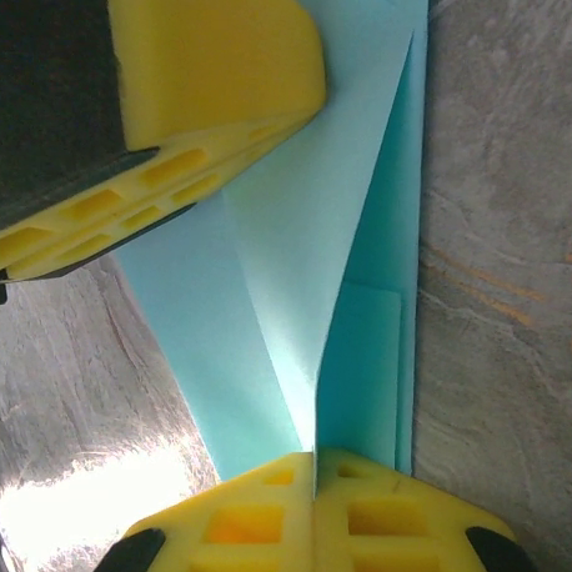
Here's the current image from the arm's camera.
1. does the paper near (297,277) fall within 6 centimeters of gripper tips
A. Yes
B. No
A. Yes
